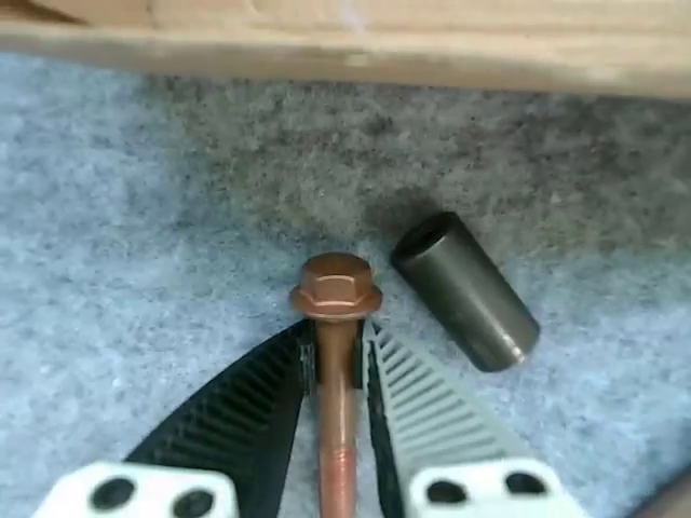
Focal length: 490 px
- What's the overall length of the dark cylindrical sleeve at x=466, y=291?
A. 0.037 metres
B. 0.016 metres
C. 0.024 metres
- A.
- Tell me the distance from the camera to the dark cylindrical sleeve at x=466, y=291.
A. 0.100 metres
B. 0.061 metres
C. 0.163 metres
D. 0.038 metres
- A.
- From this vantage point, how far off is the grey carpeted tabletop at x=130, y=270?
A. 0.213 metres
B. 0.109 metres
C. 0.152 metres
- B.
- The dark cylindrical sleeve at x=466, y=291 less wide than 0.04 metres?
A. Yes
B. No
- A.
